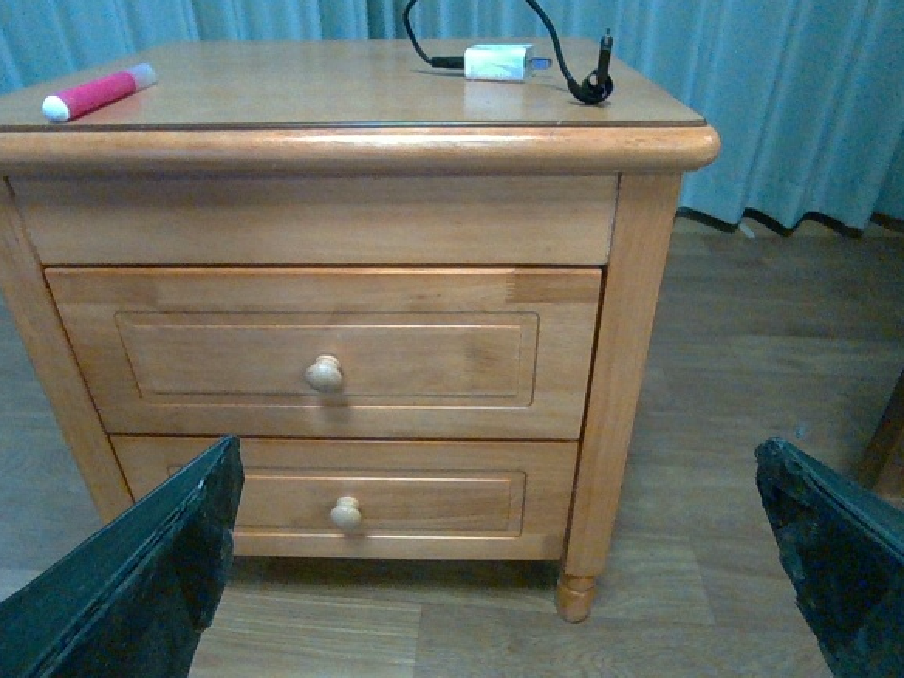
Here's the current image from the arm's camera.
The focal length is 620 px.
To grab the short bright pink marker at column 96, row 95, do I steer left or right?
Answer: left
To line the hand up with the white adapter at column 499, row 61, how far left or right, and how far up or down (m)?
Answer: 0.036 to the right, 0.005 up
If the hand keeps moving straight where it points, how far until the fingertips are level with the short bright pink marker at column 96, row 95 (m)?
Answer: 0.335
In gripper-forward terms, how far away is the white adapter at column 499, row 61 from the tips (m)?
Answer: 0.408
